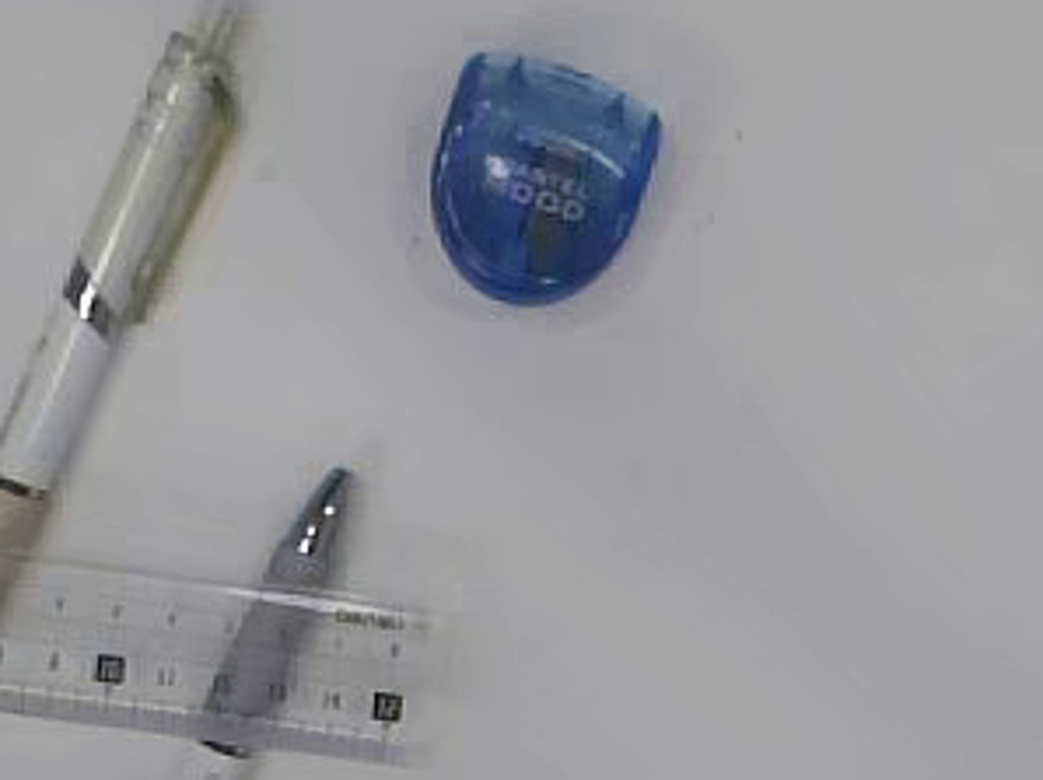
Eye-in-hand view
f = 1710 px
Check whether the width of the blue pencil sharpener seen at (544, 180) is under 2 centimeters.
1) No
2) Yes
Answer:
1)
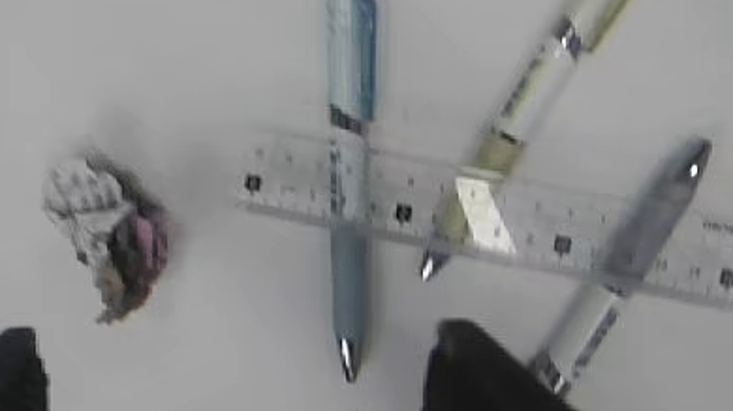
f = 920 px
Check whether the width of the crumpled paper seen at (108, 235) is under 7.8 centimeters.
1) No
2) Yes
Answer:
2)
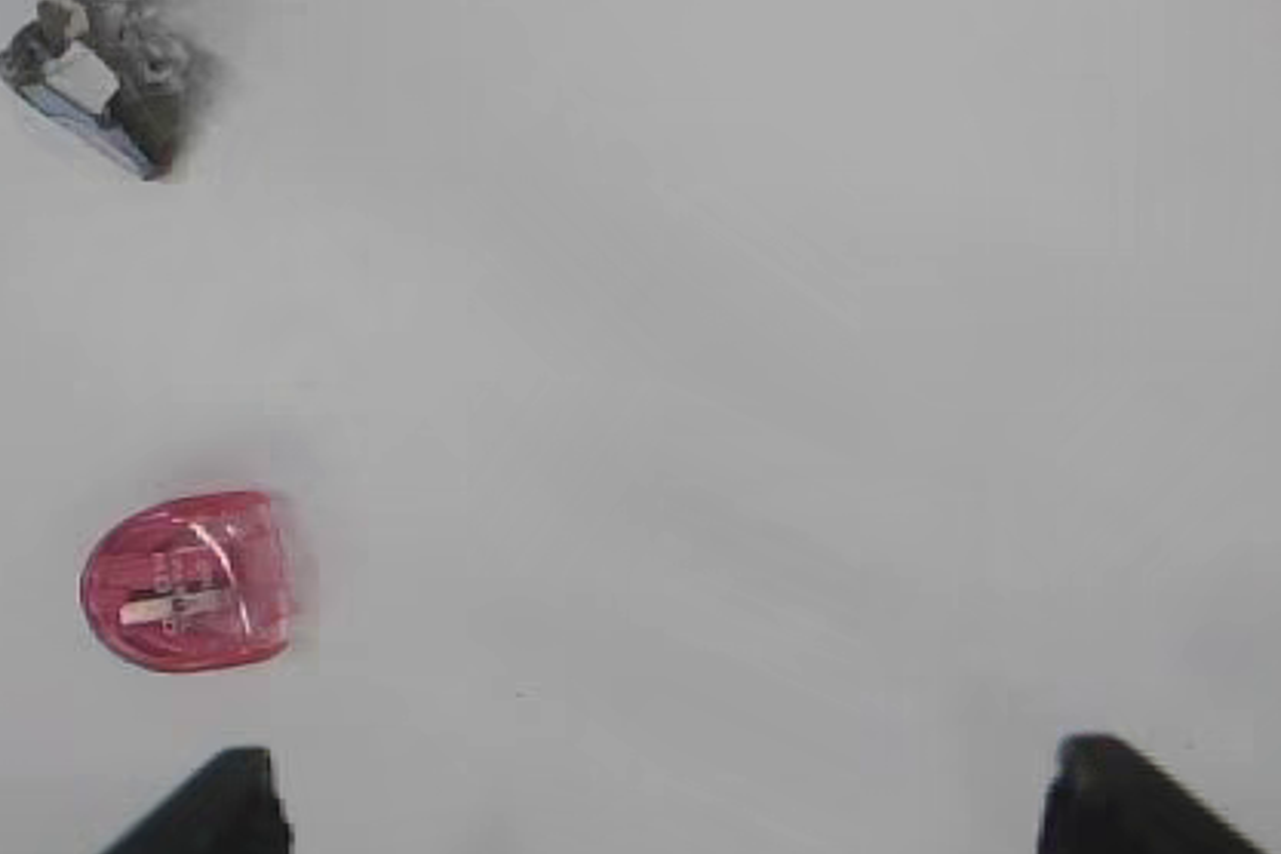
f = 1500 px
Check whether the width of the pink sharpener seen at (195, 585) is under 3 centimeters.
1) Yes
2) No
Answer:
2)
